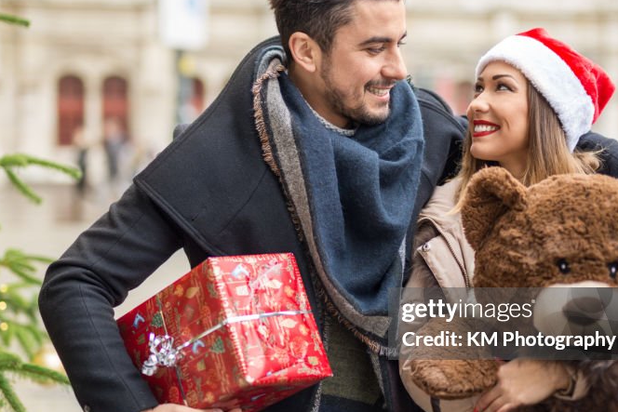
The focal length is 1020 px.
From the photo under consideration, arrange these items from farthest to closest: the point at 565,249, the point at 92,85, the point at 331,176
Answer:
1. the point at 92,85
2. the point at 331,176
3. the point at 565,249

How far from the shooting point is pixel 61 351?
1.99 metres

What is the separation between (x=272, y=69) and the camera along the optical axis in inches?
85.0

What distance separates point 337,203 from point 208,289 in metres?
0.36

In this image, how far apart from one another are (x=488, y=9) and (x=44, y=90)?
13.2 meters

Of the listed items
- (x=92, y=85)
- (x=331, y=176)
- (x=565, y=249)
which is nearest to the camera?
(x=565, y=249)

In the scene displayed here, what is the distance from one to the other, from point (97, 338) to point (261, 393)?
350 mm

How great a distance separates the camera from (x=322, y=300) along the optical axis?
2.07 meters

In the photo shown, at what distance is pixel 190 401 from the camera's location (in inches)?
72.7

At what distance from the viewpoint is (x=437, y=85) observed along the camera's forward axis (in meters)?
27.4

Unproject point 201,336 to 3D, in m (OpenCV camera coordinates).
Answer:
(-0.19, 0.23, 1.81)

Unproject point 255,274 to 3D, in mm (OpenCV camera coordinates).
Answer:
(-97, 124, 1840)

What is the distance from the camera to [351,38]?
2.10 m

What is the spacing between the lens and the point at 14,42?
28.7 m

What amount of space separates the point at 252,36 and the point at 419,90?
27.5m

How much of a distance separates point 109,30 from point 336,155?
1111 inches

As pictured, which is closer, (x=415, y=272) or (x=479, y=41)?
(x=415, y=272)

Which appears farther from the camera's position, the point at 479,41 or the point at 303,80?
the point at 479,41

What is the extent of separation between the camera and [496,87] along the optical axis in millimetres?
2161

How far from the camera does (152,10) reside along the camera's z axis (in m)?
29.2

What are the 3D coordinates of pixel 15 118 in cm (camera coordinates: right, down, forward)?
(-837, -249, 2901)

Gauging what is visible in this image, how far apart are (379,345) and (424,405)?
0.16m
